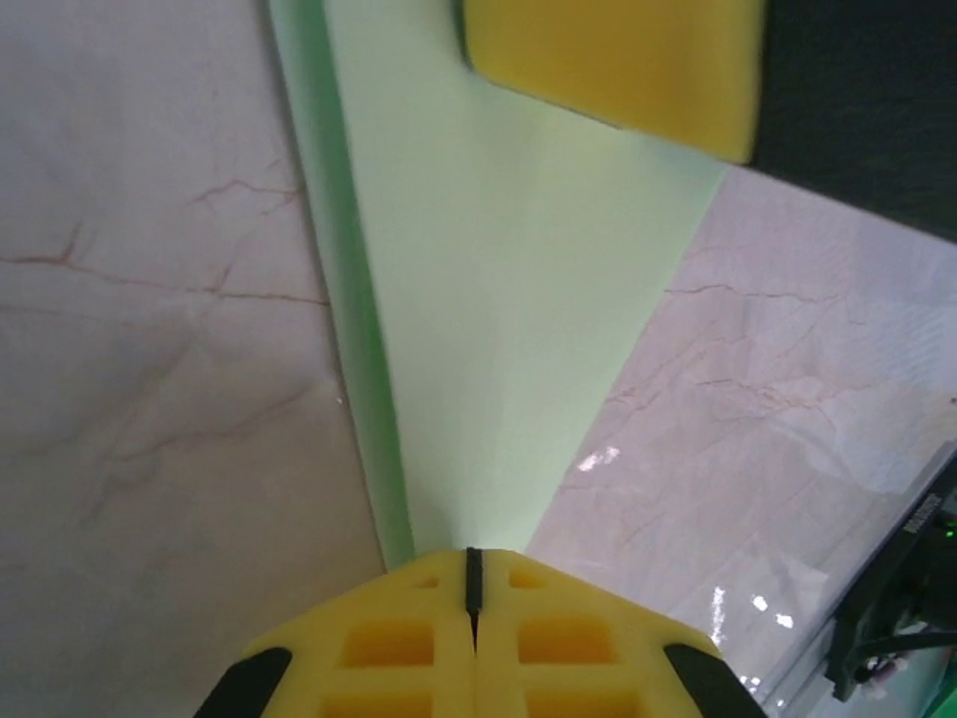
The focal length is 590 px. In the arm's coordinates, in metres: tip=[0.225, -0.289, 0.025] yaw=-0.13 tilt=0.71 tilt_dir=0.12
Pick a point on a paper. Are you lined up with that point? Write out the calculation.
Paper: pixel (494, 299)
Going straight down, the gripper lands at: (435, 553)
Gap right in the image ≈ 0.007 m
Gap up in the image ≈ 0.043 m
Image right, in the arm's axes = (cos(yaw), sin(yaw)) = (cos(-0.13), sin(-0.13)) = (0.992, -0.130)
Image up, in the arm's axes = (-sin(yaw), cos(yaw)) = (0.130, 0.992)
Move = gap right * image right + gap up * image up = 0.007 * (0.992, -0.130) + 0.043 * (0.130, 0.992) = (0.013, 0.042) m
Goal = tip + move = (0.225, -0.289) + (0.013, 0.042) = (0.238, -0.247) m
Distance to move = sqrt(0.013^2 + 0.042^2) = 0.044 m
Lined up (within 0.02 m)? 0.044 >= 0.02, so no
